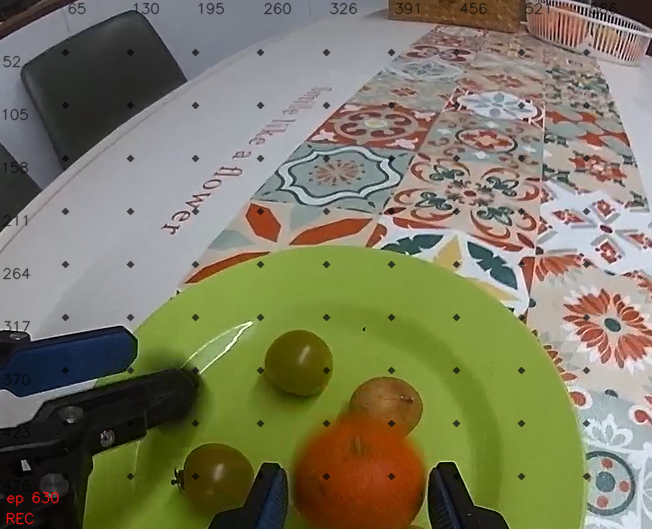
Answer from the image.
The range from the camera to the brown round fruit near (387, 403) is 151 mm.
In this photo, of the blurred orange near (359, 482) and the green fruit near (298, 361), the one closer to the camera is the blurred orange.
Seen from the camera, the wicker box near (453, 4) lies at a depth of 692 mm.
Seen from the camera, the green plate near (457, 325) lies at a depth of 186 mm.
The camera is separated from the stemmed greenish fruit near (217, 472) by 140 mm.
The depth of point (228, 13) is 1257 mm.
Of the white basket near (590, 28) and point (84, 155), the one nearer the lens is point (84, 155).
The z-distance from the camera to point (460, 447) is 154 mm.
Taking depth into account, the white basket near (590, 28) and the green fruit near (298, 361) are 786 mm apart.
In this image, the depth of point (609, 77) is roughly 511 mm.
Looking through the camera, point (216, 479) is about 139 mm away.
